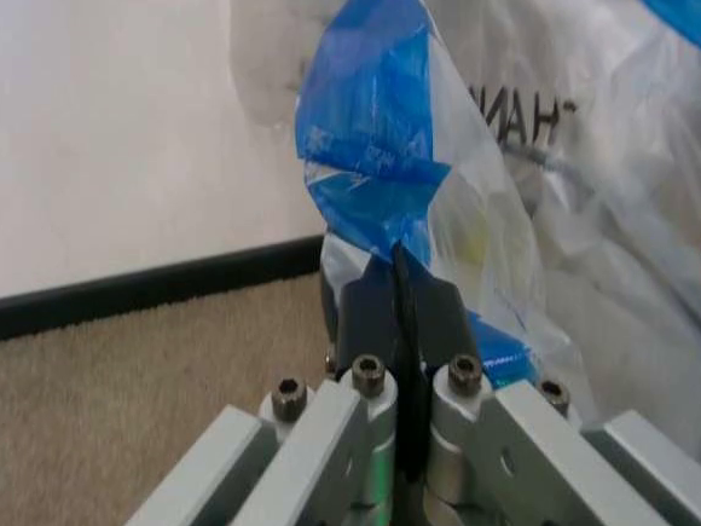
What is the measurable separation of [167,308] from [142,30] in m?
0.283

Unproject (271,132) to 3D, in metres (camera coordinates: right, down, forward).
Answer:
(-0.087, -0.108, 0.439)

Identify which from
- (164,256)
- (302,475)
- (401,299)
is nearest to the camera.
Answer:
(302,475)

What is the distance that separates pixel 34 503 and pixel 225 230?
293mm

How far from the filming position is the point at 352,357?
97mm

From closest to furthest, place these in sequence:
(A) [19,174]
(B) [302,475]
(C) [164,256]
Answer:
(B) [302,475] < (A) [19,174] < (C) [164,256]

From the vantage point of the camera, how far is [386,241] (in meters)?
0.131

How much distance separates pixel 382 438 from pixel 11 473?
1.725ft

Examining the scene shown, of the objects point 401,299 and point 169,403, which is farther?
point 169,403

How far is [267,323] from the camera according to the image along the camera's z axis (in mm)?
547

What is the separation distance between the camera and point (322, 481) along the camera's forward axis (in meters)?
0.065

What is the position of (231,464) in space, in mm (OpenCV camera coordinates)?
(-21, 27, 70)

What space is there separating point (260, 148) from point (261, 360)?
0.206 m

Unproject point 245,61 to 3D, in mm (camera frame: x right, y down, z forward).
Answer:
(-92, -134, 352)

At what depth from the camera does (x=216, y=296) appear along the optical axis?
0.561 meters

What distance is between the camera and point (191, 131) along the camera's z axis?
416 mm

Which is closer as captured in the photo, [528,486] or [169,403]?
[528,486]

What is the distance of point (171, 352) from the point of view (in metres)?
0.514

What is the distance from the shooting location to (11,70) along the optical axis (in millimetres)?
354

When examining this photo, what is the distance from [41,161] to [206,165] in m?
0.156

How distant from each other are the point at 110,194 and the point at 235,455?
0.441 m

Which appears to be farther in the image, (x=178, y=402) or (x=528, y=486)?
(x=178, y=402)

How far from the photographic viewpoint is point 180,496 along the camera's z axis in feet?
0.211
